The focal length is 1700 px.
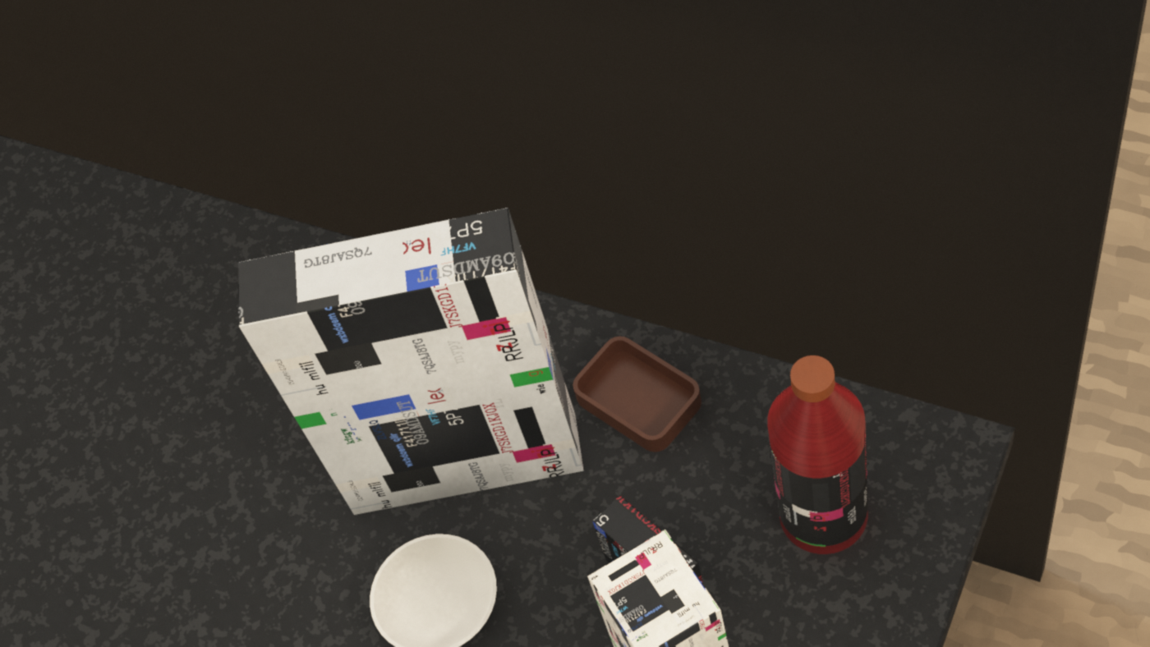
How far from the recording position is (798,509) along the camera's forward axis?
1.28 m

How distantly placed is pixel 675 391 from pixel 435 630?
0.28 m

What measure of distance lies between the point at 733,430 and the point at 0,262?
730 millimetres

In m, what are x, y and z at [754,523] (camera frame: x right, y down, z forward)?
(0.143, 0.160, 1.361)

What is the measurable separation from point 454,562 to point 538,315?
0.24 m

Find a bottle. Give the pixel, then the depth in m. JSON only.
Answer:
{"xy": [819, 459], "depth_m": 1.206}

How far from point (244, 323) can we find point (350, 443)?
0.610 feet

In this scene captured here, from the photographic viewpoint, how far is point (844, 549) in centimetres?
133.6

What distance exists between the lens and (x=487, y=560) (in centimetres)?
135.4

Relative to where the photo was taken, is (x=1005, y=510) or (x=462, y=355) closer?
(x=462, y=355)

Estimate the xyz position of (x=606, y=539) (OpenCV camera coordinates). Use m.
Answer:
(0.024, 0.167, 1.311)

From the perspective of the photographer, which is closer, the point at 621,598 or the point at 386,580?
the point at 621,598

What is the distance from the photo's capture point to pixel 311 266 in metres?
1.19

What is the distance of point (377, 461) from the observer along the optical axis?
4.433ft

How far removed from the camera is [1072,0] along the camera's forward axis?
51.74 inches

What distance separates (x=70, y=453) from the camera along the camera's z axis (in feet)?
4.92

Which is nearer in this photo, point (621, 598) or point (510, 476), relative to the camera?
point (621, 598)

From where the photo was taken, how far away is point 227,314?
5.097 ft

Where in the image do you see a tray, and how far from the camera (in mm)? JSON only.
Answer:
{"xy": [637, 393], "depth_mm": 1437}
